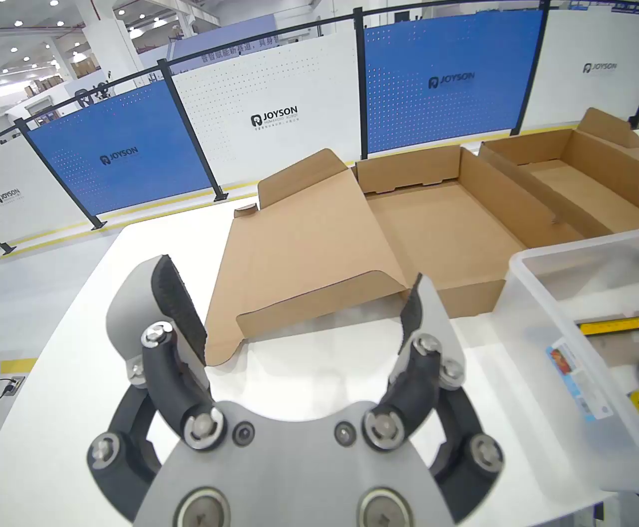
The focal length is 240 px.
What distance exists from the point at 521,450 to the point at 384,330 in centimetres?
16.2

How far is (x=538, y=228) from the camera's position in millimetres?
310

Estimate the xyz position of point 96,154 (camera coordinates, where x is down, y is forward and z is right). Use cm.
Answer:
(-104.1, 210.6, -191.4)

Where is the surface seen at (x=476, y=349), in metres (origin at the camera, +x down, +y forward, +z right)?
(0.092, 0.256, 0.193)

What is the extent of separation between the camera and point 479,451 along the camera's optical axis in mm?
63

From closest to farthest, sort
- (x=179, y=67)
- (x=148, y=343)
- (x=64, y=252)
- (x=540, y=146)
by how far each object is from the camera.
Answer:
(x=148, y=343) → (x=540, y=146) → (x=179, y=67) → (x=64, y=252)

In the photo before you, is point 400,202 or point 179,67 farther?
point 179,67

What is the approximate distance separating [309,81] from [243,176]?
102.8cm

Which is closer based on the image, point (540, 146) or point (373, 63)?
point (540, 146)

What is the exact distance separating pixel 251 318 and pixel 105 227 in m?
2.993

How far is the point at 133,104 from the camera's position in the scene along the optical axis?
6.163 feet

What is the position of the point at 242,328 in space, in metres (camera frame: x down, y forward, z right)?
(0.071, 0.275, -0.068)

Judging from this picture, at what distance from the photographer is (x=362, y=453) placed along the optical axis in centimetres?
5.5

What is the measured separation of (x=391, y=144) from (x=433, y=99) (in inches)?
19.14

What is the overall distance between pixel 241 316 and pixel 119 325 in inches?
6.86

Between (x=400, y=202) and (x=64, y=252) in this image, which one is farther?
(x=64, y=252)

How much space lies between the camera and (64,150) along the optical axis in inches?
79.81

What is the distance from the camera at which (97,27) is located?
213.0 cm

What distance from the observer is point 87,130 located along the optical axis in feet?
6.421

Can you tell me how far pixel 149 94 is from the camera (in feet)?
6.055

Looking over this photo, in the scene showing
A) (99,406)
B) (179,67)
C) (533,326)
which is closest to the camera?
(533,326)

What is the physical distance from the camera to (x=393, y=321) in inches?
11.79

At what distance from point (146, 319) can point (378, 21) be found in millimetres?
2460
